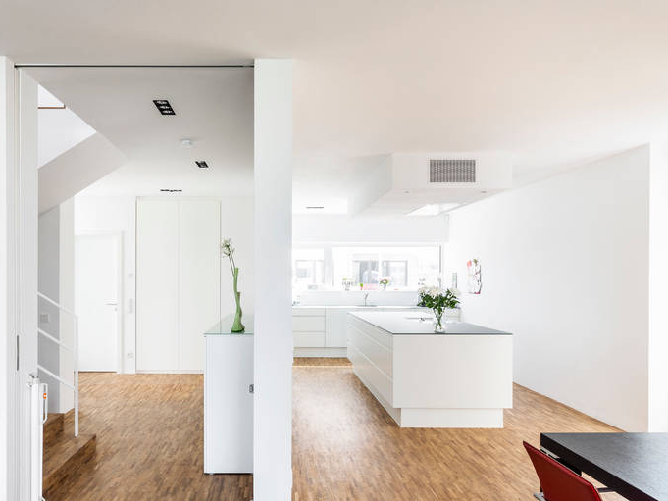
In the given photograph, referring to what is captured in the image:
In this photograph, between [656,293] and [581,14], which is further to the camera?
[656,293]

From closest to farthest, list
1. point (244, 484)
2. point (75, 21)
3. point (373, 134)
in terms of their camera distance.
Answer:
point (75, 21)
point (244, 484)
point (373, 134)

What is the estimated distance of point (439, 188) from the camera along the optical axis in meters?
5.66

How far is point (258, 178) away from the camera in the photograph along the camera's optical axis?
2918 mm

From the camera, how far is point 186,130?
14.3 feet

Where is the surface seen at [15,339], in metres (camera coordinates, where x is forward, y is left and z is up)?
(2.78, 1.75, -0.49)

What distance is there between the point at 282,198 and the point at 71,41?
4.31 feet

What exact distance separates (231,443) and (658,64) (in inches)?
139

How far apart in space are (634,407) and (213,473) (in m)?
3.91

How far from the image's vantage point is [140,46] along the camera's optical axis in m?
2.74

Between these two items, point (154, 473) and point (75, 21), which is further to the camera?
point (154, 473)

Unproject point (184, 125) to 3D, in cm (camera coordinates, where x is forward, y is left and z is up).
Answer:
(422, 118, 98)

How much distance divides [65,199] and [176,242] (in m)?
2.76

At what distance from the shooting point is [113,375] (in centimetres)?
730

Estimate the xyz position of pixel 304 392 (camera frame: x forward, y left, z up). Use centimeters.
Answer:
(655, 37, -174)

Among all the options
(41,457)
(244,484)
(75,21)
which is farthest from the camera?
(244,484)

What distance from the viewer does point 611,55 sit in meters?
3.11

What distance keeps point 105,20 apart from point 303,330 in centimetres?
729

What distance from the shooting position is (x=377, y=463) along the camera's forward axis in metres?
4.17

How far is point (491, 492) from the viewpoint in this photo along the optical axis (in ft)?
12.0

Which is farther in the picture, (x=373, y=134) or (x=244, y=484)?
(x=373, y=134)

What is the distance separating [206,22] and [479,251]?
702 cm

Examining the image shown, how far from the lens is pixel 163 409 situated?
5.57m
